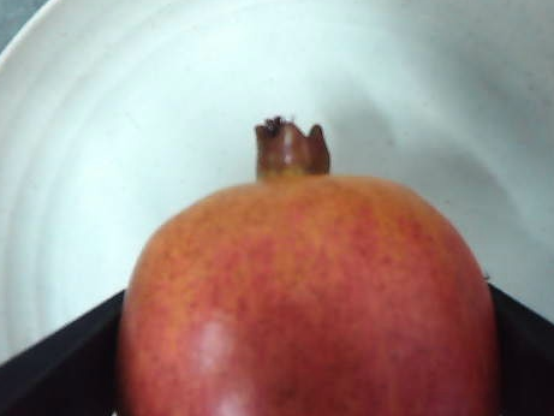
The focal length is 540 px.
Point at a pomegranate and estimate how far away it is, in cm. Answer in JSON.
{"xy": [308, 314], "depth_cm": 8.2}
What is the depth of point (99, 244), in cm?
16.3
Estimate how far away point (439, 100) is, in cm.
15.5
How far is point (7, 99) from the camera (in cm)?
14.7
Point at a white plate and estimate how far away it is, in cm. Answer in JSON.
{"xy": [462, 75], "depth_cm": 15.4}
